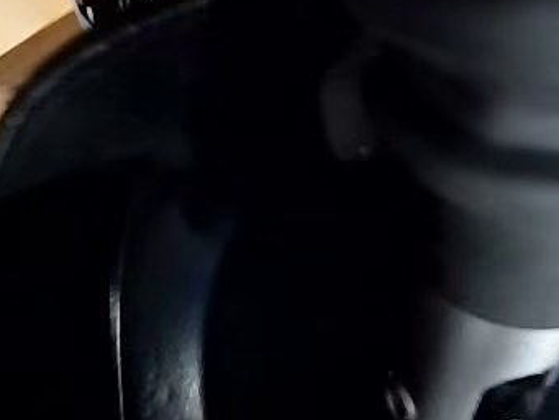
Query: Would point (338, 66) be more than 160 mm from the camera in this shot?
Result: No
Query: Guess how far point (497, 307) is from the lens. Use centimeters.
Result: ~7.6 cm
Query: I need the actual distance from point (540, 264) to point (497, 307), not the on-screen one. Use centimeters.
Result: ~1.0 cm
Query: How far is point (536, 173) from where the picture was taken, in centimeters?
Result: ~6.3 cm
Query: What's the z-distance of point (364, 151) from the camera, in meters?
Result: ~0.084 m
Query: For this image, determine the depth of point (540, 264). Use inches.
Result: ~2.8 in
